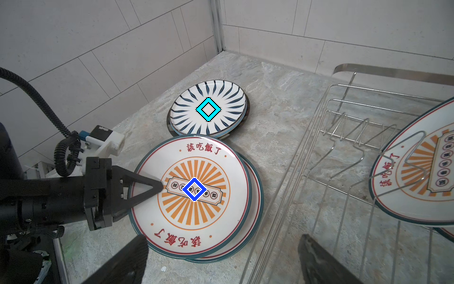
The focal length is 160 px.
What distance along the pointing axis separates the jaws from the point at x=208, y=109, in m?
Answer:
0.361 m.
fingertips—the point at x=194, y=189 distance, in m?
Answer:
0.195 m.
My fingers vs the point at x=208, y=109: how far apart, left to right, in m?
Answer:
Left: 0.022 m.
